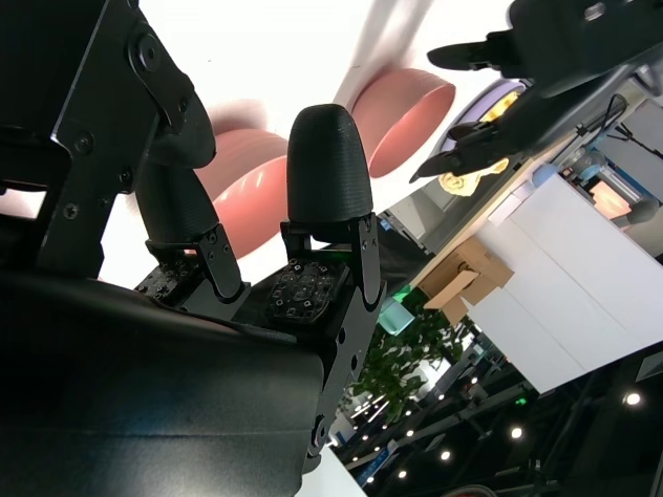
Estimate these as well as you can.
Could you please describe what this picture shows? Black robotic grippers are positioned near several bowls on a pale surface, with a large indoor hall visible in the background.
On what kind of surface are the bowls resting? A white tabletop.
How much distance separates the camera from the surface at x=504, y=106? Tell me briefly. Roughly 0.66 m from the viewpoint.
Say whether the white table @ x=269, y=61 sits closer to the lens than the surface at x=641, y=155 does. yes
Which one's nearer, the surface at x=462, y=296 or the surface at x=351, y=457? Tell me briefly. The surface at x=462, y=296, it seems.
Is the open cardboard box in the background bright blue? No, it is brown.
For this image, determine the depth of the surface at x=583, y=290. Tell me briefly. It's 2.00 m away.
